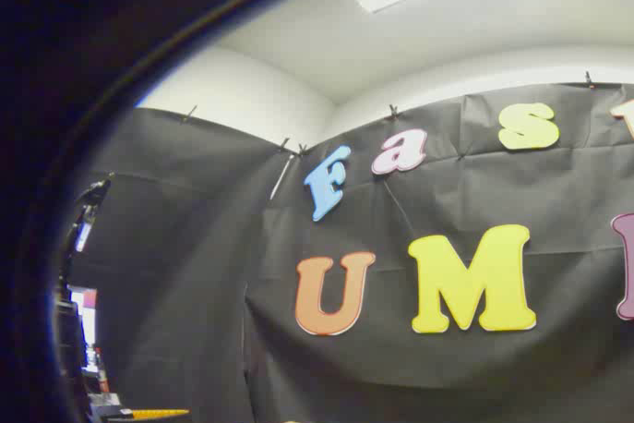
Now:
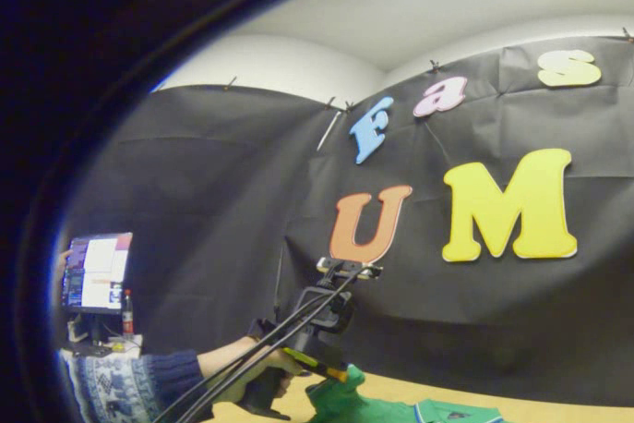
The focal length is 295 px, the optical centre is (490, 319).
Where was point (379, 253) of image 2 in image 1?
[348, 323]
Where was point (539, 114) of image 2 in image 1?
[498, 182]
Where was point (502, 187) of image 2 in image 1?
[466, 262]
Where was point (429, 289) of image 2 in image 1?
[402, 357]
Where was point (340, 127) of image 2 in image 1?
[293, 175]
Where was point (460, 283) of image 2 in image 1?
[431, 352]
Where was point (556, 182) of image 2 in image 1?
[516, 259]
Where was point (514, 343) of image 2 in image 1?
[485, 401]
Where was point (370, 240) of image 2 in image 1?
[337, 309]
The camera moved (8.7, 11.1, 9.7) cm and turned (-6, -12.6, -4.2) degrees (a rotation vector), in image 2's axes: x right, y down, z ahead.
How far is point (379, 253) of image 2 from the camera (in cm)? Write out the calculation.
Match in image 1: (348, 323)
Lens distortion: too large to triangulate
Depth by eye ≈ 79.8 cm
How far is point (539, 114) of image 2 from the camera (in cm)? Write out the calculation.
Match in image 1: (498, 182)
Lens distortion: too large to triangulate
Depth by eye ≈ 60.9 cm
